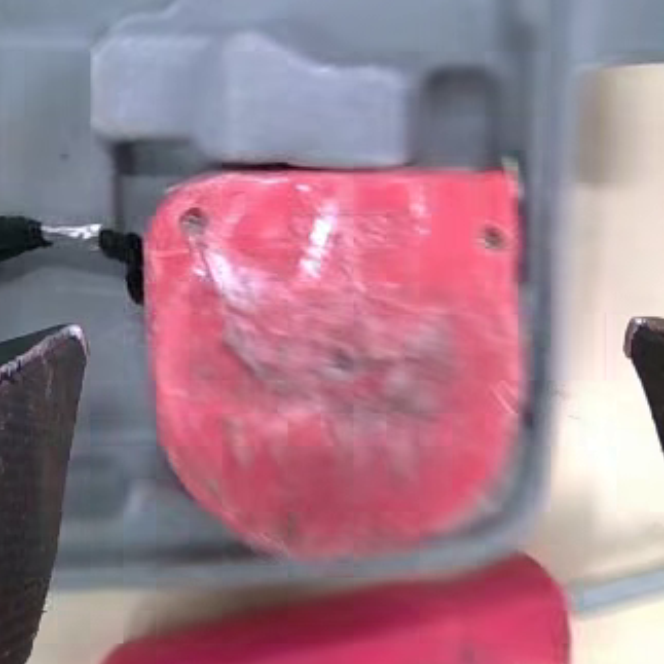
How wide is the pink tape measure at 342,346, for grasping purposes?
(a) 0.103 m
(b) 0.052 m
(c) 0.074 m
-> (b) 0.052 m
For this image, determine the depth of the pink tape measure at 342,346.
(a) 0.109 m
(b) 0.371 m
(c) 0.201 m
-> (a) 0.109 m
